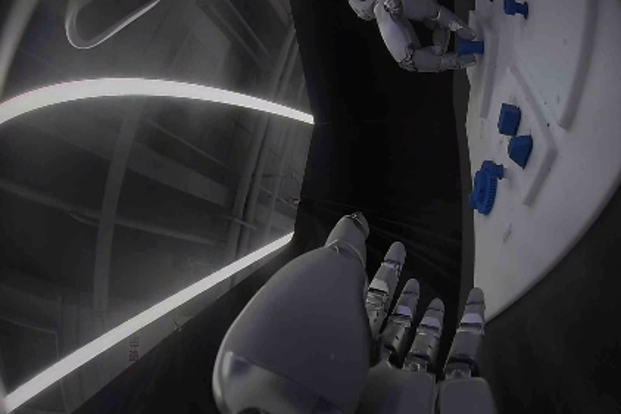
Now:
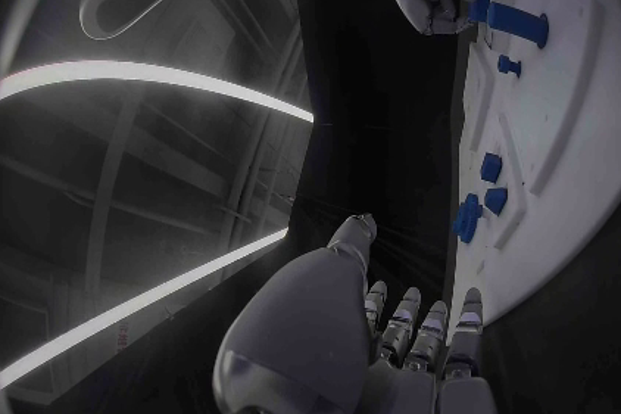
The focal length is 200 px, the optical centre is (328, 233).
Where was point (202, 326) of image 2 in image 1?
[211, 335]
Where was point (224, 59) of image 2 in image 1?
[221, 69]
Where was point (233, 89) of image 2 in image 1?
[231, 96]
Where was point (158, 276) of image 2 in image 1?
[166, 290]
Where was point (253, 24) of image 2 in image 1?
[248, 32]
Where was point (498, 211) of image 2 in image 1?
[523, 162]
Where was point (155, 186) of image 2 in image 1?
[159, 200]
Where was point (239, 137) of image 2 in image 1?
[240, 146]
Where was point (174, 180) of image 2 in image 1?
[177, 193]
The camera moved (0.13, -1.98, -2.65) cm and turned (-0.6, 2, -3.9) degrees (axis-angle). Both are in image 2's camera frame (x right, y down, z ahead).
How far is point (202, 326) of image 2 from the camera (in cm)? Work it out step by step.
Same point in image 1: (211, 335)
Lens distortion: too large to triangulate
Estimated depth ≈ 84.6 cm
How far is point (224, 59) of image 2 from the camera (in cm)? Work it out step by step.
Same point in image 1: (221, 69)
Lens distortion: too large to triangulate
Estimated depth ≈ 197.0 cm
